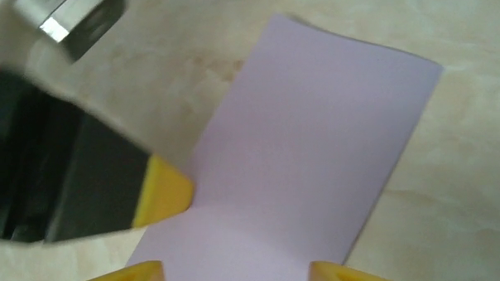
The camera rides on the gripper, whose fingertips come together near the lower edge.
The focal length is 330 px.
| wrist cam up-down from the gripper's centerline to the sheet @ (318, 135) | 0.3 cm up. |
| the sheet @ (318, 135) depth along approach from fingertips | 10.0 cm. |
| fingertip-to-sheet @ (318, 135) lateral offset | 4.6 cm right. |
